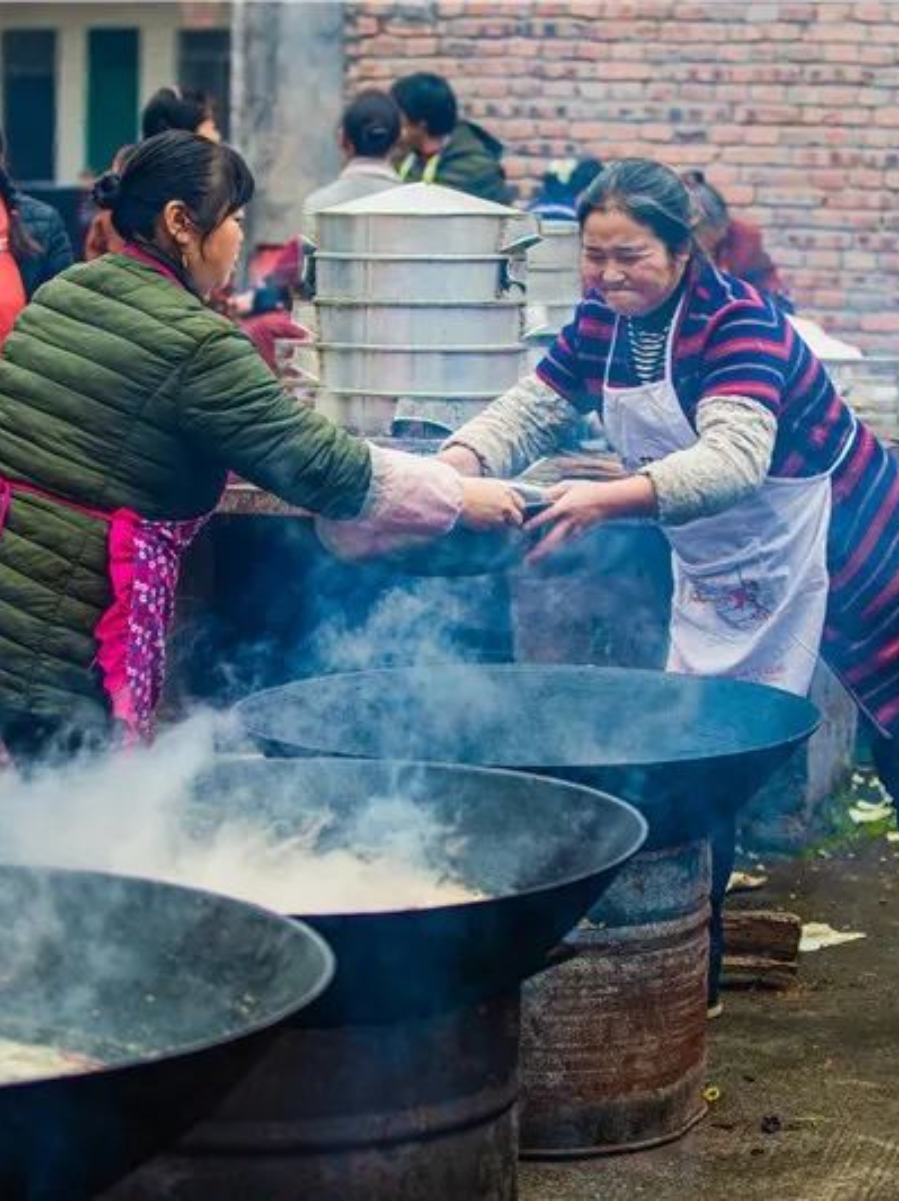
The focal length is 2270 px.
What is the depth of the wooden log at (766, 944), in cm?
549.6
